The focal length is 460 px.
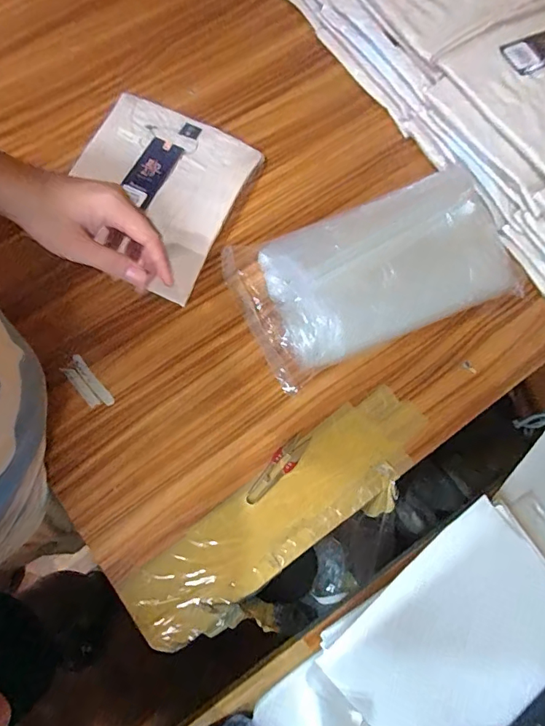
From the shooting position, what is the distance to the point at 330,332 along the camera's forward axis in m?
0.51

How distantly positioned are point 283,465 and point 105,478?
0.21 m

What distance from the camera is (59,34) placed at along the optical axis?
701mm

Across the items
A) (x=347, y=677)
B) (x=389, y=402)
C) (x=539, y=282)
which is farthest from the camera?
(x=539, y=282)

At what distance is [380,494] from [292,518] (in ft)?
0.36

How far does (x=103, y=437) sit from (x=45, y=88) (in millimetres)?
514

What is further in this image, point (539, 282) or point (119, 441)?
point (539, 282)

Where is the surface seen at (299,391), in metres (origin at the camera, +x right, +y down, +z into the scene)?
(0.030, 0.039, 0.563)

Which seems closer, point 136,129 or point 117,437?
point 117,437

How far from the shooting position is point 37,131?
0.64 metres

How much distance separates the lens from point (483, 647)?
0.49 meters

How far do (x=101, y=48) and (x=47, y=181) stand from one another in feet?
1.48

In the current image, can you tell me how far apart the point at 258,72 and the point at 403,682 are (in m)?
0.84

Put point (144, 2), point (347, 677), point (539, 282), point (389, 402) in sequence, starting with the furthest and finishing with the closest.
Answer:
point (144, 2) > point (539, 282) > point (389, 402) > point (347, 677)

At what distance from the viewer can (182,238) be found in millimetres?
575

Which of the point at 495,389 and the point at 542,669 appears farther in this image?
the point at 495,389

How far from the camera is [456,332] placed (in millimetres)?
612

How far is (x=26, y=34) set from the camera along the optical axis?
696 mm

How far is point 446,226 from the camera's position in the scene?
55.0cm

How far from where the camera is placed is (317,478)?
0.54 m

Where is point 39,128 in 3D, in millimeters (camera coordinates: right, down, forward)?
(-327, -321, 642)

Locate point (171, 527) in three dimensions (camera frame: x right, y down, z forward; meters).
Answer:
(-0.117, 0.191, 0.506)

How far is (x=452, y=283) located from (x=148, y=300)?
0.37 metres
